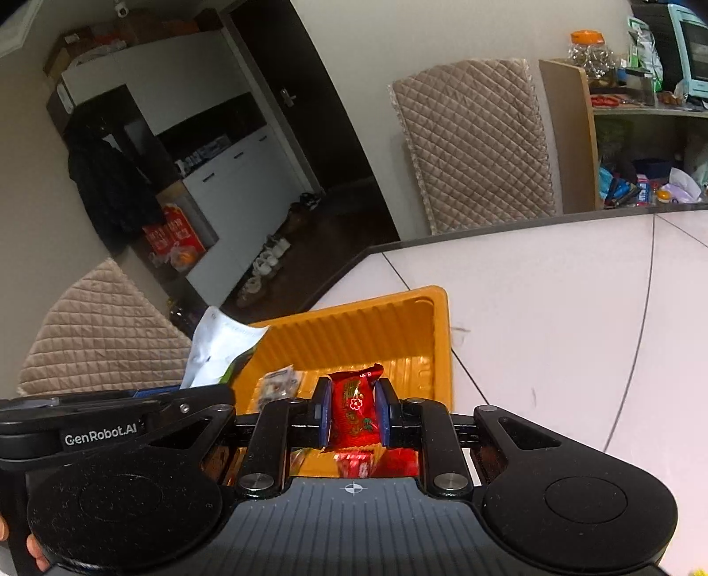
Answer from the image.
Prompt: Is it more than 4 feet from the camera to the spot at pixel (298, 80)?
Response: yes

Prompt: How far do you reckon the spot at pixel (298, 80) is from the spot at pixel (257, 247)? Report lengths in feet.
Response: 5.1 feet

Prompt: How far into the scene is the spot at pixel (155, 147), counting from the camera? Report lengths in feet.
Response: 5.4 feet

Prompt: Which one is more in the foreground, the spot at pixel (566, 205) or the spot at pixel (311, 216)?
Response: the spot at pixel (566, 205)

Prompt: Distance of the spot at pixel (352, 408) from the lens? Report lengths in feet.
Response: 0.4 feet

